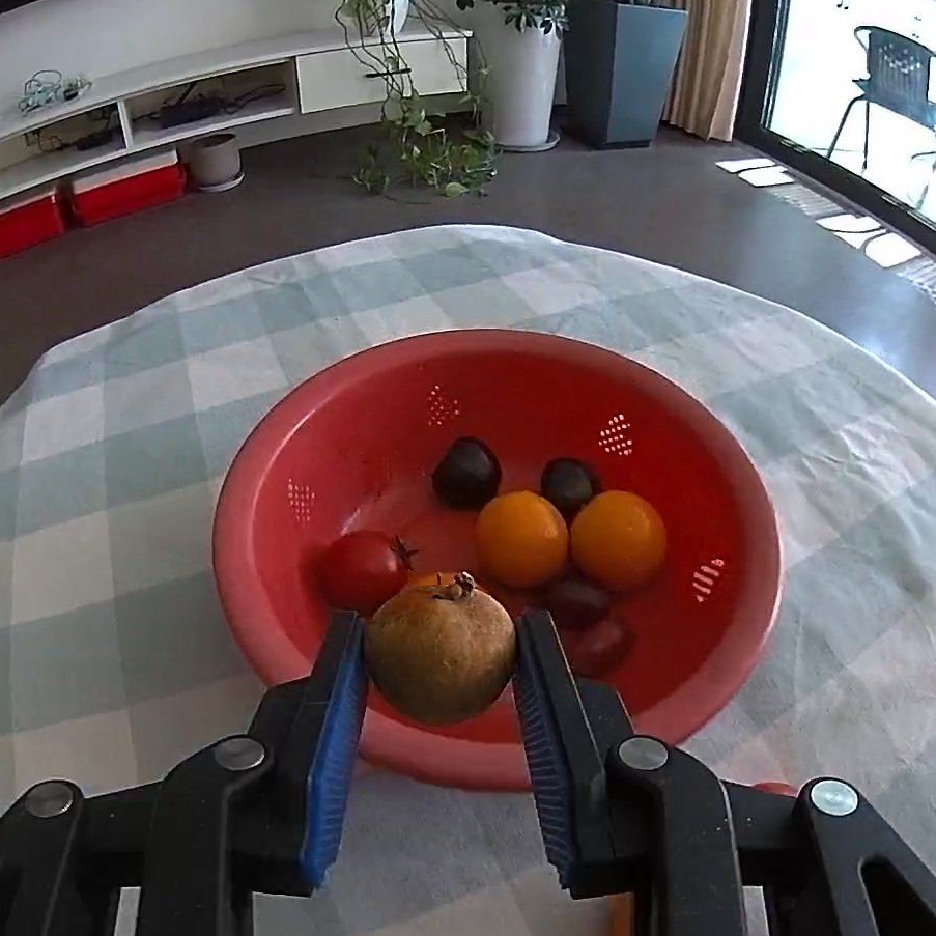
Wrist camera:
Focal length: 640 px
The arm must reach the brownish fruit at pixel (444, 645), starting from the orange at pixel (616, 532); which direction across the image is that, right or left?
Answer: left
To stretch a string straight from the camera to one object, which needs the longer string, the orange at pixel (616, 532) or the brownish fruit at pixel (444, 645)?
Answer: the orange
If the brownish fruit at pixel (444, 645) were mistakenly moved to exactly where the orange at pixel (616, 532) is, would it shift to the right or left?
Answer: right
